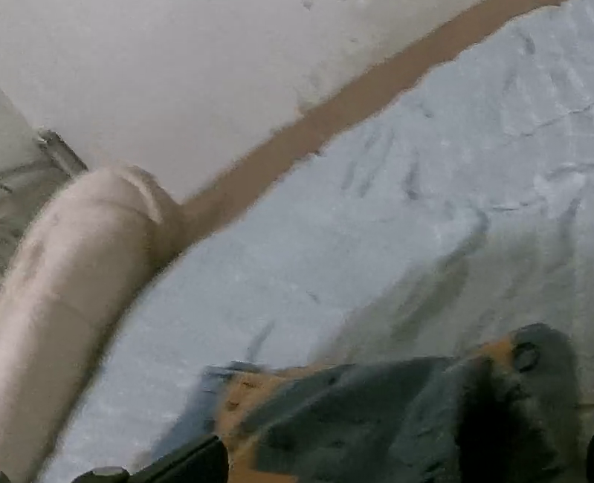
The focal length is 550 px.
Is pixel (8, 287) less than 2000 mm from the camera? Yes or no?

Yes

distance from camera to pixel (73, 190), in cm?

105.9

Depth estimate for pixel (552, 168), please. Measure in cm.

26.5

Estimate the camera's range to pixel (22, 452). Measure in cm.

60.5

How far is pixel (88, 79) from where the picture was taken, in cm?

176.7

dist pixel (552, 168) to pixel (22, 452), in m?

0.661

